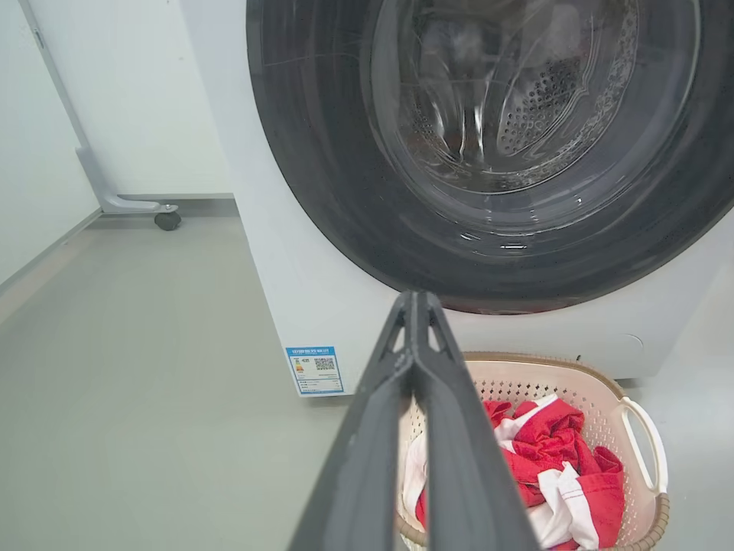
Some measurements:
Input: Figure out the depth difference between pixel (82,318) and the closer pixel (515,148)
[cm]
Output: 45 cm
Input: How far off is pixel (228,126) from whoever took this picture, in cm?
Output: 37 cm
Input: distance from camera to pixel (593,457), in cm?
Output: 44 cm
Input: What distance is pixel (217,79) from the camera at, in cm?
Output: 35 cm
